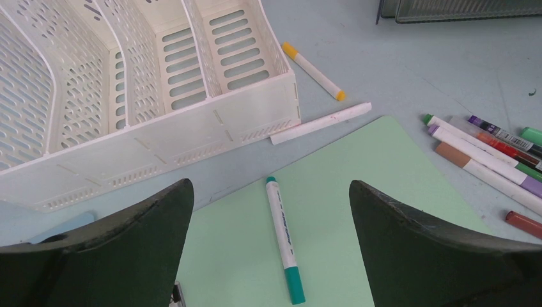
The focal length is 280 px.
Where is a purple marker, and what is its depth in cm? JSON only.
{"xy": [520, 143], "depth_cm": 27.0}
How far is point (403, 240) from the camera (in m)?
0.09
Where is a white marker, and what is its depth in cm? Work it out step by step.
Position in the image: (360, 109)
Edges: (271, 140), (371, 105)
Span in pixels = √((371 - 271)² + (140 - 105)²) = 106 px
Physical span ≈ 12.2 cm
Distance from the camera = focal length · physical span / span in pixels = 280 · 12.2 / 106 = 32.2 cm
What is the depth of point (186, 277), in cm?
26.8
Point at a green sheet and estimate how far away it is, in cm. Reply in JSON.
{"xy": [230, 275], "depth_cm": 26.3}
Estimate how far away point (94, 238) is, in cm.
7.4
